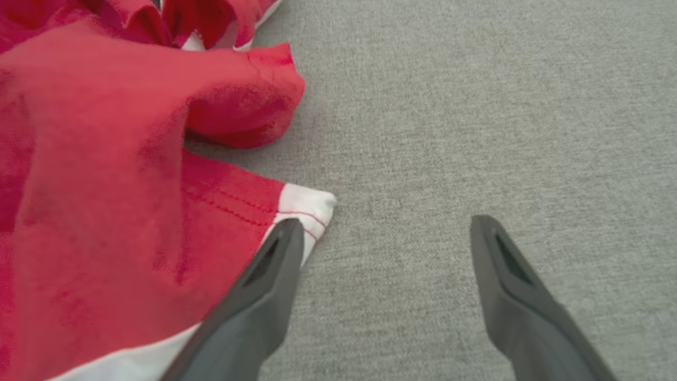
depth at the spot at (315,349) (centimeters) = 12.1
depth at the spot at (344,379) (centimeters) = 11.5
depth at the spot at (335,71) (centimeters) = 19.2
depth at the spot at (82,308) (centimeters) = 11.2
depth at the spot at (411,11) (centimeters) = 22.2
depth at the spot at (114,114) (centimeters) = 10.7
